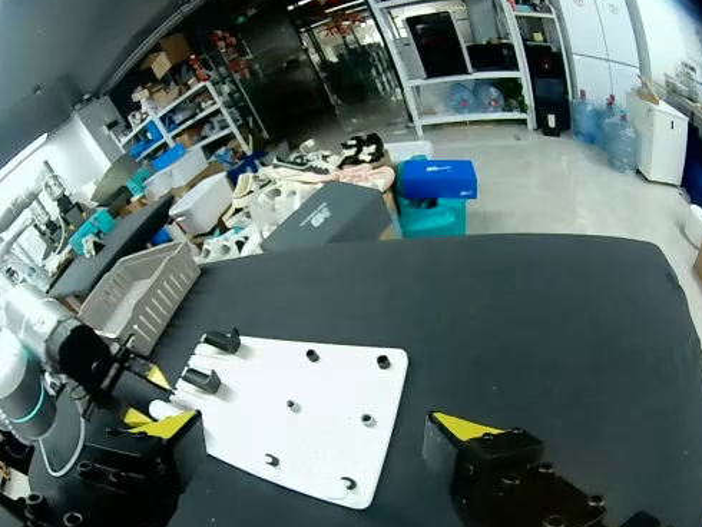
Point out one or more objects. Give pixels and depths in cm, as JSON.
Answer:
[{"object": "board", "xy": [311, 405], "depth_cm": 27.3}]

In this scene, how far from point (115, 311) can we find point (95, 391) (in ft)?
1.604

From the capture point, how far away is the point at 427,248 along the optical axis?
407 millimetres

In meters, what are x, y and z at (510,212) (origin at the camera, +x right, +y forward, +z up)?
(0.963, 1.631, 0.331)

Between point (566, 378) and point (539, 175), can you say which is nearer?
point (566, 378)

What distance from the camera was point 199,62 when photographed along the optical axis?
253.7 centimetres

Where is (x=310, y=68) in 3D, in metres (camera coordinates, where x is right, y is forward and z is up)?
(-0.476, 3.617, 2.803)

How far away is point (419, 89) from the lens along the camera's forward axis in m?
2.707

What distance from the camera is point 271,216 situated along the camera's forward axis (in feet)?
3.398

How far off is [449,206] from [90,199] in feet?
14.988

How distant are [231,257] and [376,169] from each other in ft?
2.035

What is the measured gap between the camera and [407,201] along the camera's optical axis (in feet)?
4.436

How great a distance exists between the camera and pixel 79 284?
1.078 m

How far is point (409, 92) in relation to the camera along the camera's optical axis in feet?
8.718

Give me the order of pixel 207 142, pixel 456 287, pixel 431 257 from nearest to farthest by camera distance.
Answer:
1. pixel 456 287
2. pixel 431 257
3. pixel 207 142

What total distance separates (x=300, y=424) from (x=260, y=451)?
5.2 centimetres

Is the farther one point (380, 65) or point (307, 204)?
point (380, 65)

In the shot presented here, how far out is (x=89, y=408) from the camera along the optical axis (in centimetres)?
23.2
